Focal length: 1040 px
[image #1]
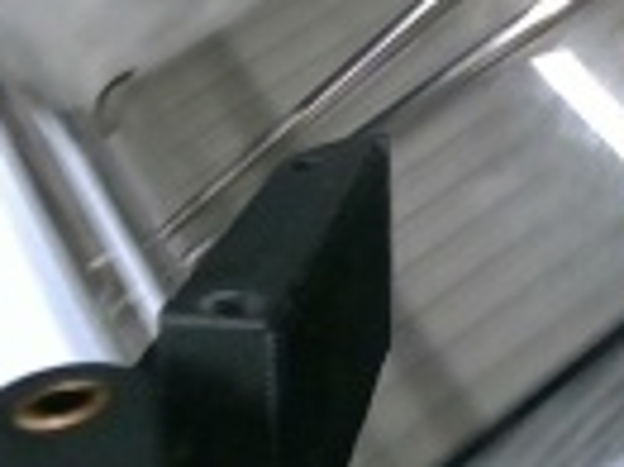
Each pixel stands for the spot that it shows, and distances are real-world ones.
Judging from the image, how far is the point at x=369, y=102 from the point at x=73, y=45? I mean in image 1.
70 mm

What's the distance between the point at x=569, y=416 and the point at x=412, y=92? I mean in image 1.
119 mm

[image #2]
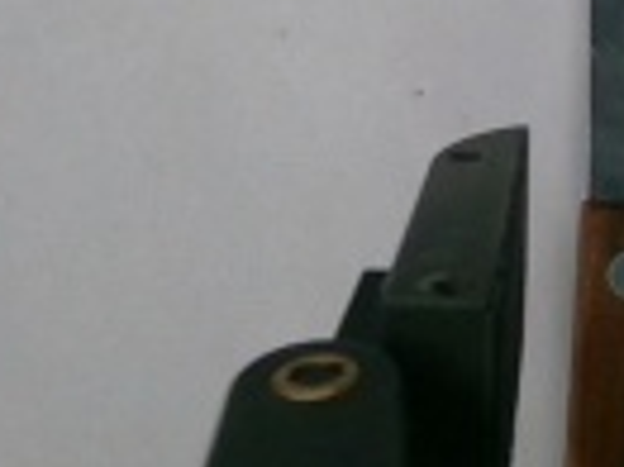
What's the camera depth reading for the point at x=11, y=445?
144 mm

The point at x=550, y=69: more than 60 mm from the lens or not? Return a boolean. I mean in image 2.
True

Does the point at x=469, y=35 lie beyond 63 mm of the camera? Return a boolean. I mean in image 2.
True

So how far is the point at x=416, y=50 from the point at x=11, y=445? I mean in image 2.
72 mm

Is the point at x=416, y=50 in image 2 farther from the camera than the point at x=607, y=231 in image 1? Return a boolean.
False

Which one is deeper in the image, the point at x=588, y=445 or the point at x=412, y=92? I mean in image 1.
The point at x=412, y=92

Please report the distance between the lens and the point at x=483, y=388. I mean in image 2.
73 mm

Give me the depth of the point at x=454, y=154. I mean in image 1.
243 mm

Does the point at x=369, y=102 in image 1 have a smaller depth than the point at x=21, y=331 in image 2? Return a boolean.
False

